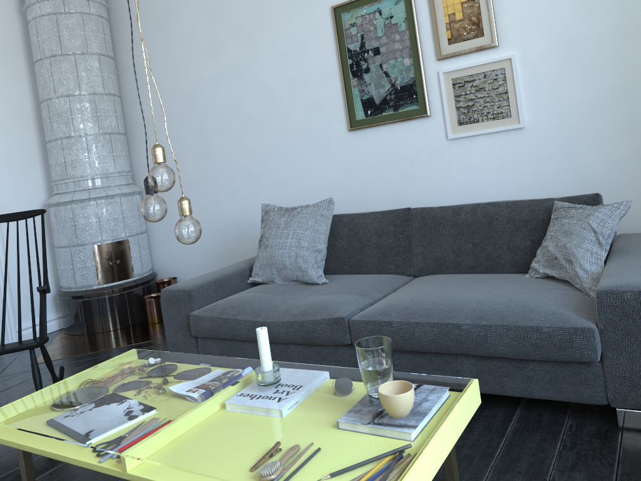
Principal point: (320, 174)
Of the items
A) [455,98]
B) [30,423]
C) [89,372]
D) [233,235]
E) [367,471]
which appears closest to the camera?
[455,98]

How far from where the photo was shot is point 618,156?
110 inches

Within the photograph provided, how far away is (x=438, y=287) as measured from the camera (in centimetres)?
254

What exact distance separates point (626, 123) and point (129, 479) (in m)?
2.65

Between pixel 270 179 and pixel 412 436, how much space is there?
8310 mm

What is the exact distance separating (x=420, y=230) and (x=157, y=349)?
1.88 metres

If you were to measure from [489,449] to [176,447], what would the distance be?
8.80 metres

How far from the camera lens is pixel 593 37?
281 centimetres

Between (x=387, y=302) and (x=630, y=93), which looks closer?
(x=387, y=302)

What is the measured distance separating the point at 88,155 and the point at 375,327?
2.93 metres

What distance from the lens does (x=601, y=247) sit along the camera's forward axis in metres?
2.21

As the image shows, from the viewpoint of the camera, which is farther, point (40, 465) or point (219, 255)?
point (219, 255)

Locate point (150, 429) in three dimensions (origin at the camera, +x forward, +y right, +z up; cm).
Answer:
(920, -284, -426)

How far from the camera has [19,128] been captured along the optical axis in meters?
4.41

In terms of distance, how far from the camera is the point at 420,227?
298cm

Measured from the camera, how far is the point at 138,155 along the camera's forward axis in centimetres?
470

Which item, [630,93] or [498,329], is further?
[630,93]

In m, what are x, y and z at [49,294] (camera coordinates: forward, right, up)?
(4.46, -2.20, -0.97)

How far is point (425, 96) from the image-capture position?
3278 mm

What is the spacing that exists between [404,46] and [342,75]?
1.46 ft

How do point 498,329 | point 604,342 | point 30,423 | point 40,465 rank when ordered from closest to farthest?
1. point 604,342
2. point 498,329
3. point 40,465
4. point 30,423

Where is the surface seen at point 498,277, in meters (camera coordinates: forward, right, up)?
(2.60, 0.84, -0.48)

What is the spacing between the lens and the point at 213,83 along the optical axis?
4.18 metres
